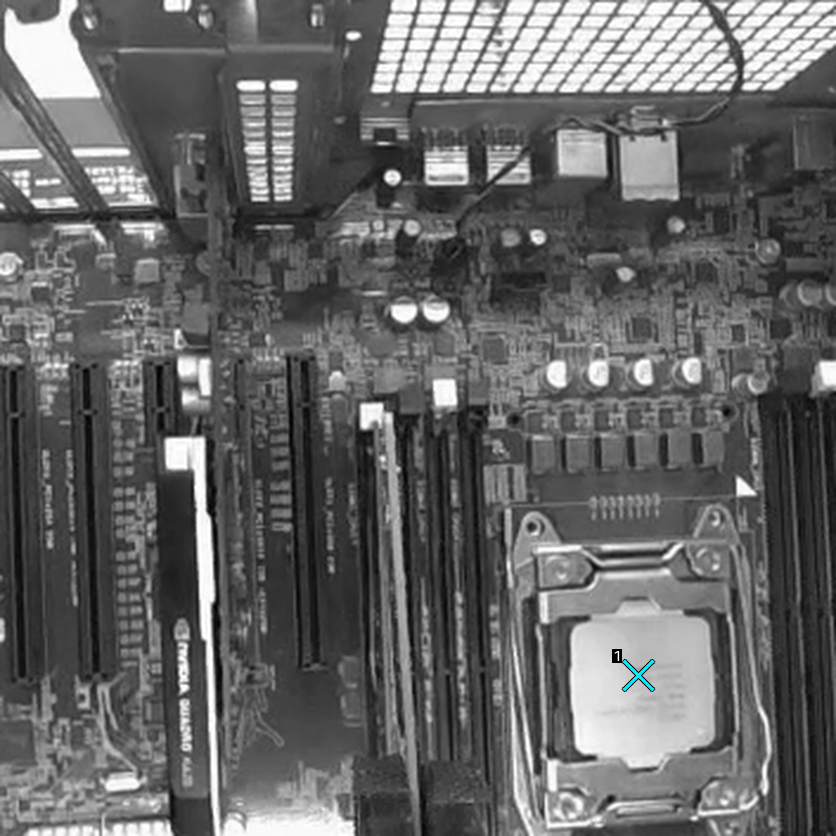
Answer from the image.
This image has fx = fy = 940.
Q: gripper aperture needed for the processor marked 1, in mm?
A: 44
